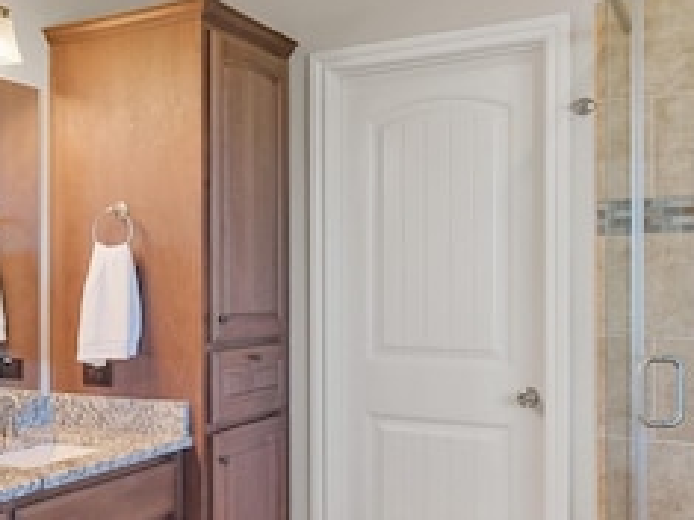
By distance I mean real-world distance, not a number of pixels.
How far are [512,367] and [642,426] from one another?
0.46m

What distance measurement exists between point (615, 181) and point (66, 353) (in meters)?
1.74

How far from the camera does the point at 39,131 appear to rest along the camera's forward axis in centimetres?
284

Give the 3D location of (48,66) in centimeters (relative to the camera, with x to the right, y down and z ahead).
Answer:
(-100, -65, 288)

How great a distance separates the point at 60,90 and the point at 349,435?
61.4 inches

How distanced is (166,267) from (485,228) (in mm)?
1054

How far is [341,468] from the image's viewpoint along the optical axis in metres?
3.21

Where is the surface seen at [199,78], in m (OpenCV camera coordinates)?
(-0.45, -0.54, 2.66)

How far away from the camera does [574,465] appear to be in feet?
9.45

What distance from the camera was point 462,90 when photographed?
3.09 m

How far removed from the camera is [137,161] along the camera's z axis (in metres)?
2.73

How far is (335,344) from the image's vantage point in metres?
3.19

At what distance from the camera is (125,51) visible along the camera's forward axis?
2.76 m

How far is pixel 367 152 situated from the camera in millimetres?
3216

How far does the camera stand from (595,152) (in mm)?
2865

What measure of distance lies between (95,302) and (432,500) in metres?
1.34

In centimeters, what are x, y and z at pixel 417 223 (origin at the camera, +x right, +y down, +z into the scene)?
(22, -12, 315)

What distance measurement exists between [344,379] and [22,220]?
125cm
